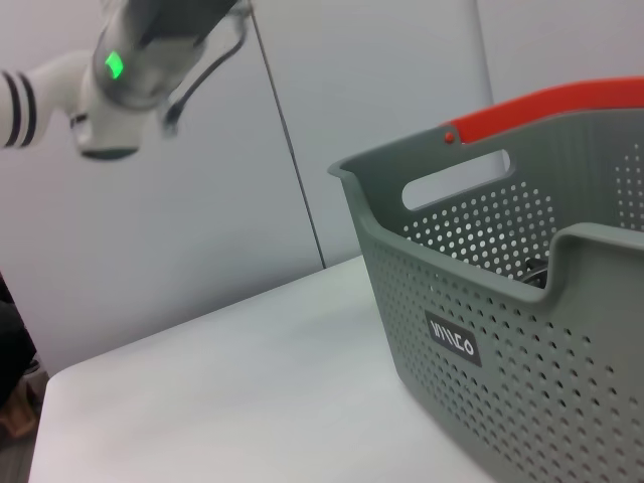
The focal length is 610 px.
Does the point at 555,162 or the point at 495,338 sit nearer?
the point at 495,338

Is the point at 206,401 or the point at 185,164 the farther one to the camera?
the point at 185,164

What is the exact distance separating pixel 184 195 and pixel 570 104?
0.489 m

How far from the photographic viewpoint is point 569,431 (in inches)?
11.39

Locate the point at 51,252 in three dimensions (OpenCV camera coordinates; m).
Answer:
(-0.357, 0.010, 0.794)

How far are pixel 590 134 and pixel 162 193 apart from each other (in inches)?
20.50

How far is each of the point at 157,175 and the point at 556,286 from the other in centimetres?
64.0

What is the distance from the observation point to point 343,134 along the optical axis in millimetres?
844

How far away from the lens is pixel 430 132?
53.4cm

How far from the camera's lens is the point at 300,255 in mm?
875

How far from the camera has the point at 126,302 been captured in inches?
32.80

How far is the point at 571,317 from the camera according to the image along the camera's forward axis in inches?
10.01

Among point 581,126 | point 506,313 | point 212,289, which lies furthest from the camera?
point 212,289

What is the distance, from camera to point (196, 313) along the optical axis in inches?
33.82

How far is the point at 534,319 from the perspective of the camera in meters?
0.280

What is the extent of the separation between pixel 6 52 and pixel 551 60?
66.3cm

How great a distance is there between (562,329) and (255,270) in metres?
0.635

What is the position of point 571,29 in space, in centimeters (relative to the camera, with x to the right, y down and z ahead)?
(29.2, -25.8, 74.0)

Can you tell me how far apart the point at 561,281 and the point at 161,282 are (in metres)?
0.673

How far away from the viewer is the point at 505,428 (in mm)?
347

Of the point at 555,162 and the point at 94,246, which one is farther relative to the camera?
the point at 94,246

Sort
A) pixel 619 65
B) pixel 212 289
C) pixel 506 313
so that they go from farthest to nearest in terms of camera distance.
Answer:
pixel 212 289
pixel 619 65
pixel 506 313

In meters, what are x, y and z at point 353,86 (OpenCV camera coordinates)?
(0.035, -0.215, 0.830)
